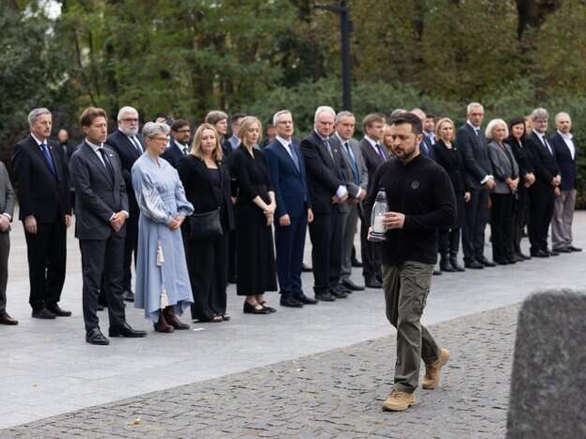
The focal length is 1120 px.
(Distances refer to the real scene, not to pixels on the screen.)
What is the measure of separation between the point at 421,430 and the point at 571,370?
349 centimetres

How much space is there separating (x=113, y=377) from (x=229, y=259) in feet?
18.7

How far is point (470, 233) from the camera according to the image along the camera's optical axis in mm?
15624

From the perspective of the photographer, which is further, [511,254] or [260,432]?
[511,254]

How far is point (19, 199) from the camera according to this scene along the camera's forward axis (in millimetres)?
11296

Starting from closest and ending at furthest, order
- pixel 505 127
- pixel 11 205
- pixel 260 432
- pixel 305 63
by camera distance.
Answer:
pixel 260 432
pixel 11 205
pixel 505 127
pixel 305 63

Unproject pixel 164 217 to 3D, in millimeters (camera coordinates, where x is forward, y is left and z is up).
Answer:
(10443, 1200, 18)

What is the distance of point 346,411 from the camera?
7.22m

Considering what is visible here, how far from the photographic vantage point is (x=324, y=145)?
12.8 meters

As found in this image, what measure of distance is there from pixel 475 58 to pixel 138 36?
36.8 ft

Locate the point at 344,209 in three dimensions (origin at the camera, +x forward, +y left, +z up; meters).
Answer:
(13.12, -0.60, 0.12)

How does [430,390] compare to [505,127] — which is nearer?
[430,390]

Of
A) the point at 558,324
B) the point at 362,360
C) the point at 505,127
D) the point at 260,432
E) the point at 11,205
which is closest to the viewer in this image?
the point at 558,324

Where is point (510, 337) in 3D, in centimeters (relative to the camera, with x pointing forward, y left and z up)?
(1002, -194, -105)

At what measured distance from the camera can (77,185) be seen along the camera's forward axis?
10.1 m

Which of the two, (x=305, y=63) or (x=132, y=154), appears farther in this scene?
(x=305, y=63)

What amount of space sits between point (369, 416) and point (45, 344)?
12.9 feet

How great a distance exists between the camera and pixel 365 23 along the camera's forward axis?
33.8 meters

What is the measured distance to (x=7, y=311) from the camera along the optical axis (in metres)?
11.9

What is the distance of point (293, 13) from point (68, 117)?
8081mm

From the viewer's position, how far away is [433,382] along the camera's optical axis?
7.88m

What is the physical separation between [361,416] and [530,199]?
10401mm

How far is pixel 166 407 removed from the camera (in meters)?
7.39
